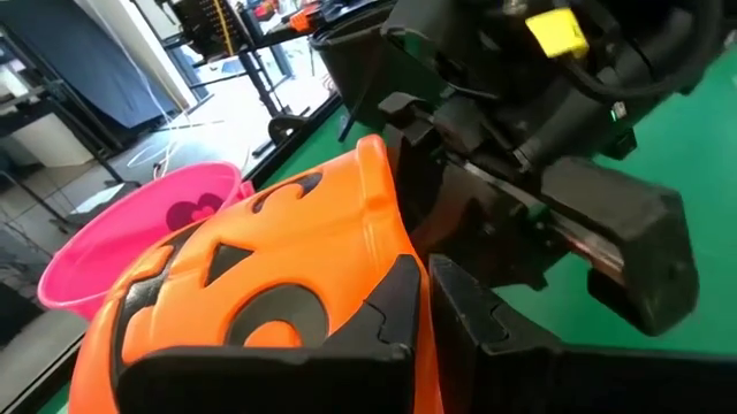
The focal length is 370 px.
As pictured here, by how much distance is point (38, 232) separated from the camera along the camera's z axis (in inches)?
118.30

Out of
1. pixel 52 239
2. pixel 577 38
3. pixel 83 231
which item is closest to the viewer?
pixel 577 38

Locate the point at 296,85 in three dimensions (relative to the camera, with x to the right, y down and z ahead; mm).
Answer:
(-783, -1305, 3868)

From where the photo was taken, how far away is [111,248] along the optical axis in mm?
303

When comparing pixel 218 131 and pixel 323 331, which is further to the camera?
pixel 218 131

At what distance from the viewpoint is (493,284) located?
0.509 ft

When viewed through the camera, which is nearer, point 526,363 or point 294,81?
point 526,363

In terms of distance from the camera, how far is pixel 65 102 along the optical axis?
10.734 ft

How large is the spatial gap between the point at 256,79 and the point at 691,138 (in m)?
2.960

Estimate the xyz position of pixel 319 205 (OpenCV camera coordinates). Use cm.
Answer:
(-1.9, -0.2, 13.5)

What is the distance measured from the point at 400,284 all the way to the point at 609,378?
53mm

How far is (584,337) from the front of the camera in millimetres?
212

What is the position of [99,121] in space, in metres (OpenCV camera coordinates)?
(-2.785, -0.920, 3.775)

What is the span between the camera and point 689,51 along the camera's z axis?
0.480ft

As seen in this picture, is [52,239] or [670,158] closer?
[670,158]

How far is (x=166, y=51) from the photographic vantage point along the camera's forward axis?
14.232ft

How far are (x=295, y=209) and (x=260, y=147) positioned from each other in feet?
10.020

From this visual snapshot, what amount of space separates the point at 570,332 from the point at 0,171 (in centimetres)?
453.0

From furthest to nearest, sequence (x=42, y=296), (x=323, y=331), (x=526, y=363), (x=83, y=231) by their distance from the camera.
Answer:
(x=83, y=231) > (x=42, y=296) > (x=323, y=331) > (x=526, y=363)

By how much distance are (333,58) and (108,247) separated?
0.301 m

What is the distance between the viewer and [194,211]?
1.093ft

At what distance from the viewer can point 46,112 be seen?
9.661 feet

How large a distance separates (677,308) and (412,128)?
0.417 feet
